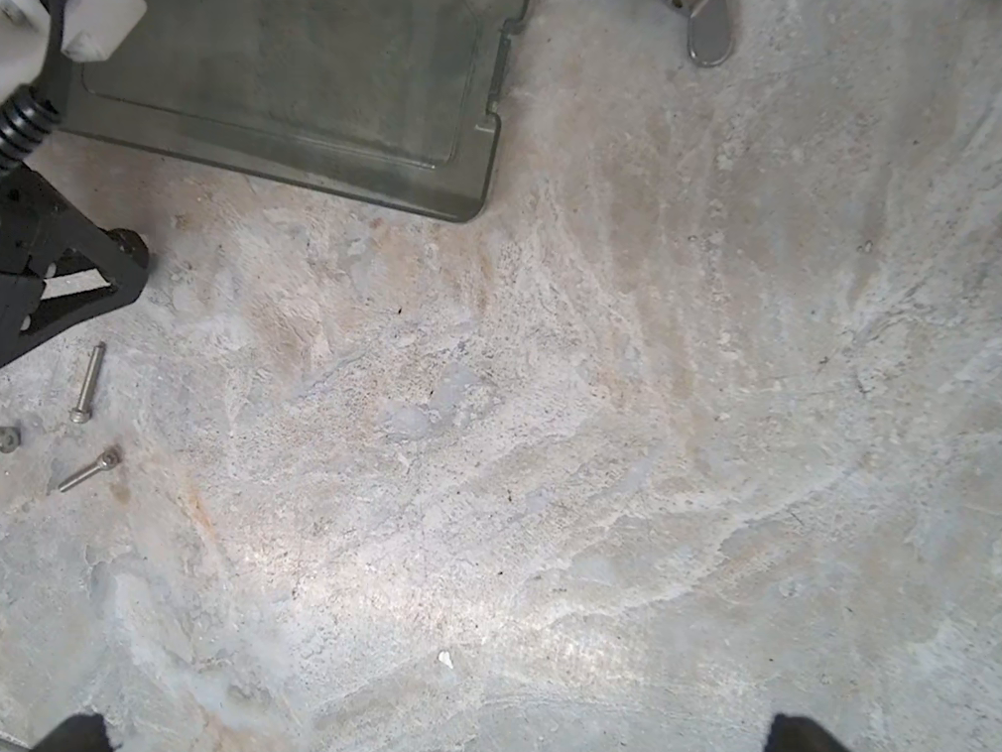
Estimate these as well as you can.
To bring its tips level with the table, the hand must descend 177 mm.
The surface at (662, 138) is 0 mm above the table.
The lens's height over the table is 264 mm.
